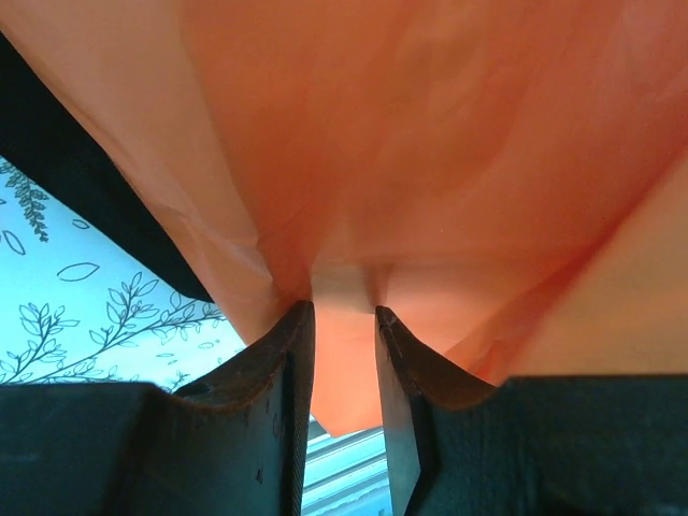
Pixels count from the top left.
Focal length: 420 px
pixel (x=505, y=234) rearward offset from the stiff orange paper at pixel (x=430, y=129): 29 millimeters
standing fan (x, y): no standing fan in this image
